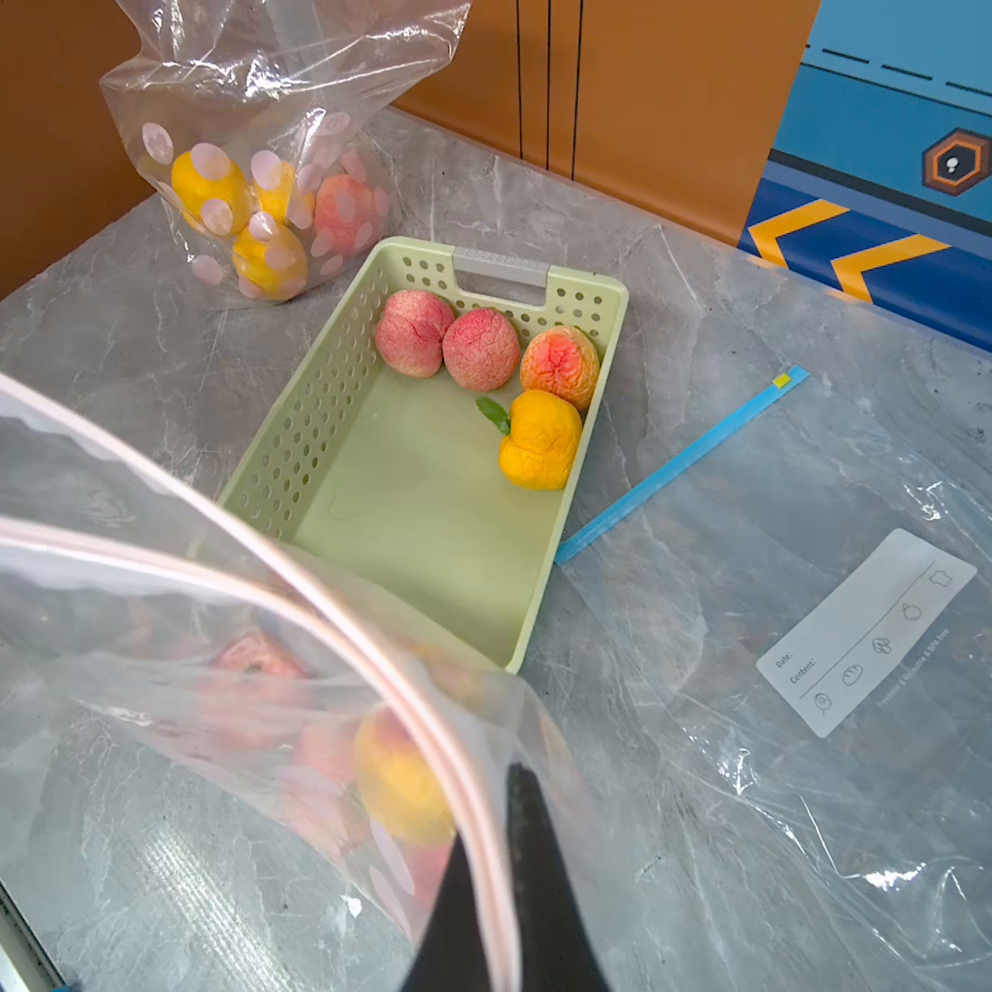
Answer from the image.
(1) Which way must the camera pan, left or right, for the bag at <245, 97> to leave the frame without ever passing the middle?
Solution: Right.
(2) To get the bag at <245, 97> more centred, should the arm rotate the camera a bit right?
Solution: No.
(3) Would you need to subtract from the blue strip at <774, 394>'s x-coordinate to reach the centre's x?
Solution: Yes.
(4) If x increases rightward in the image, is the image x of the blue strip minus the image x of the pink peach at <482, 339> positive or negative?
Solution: Positive.
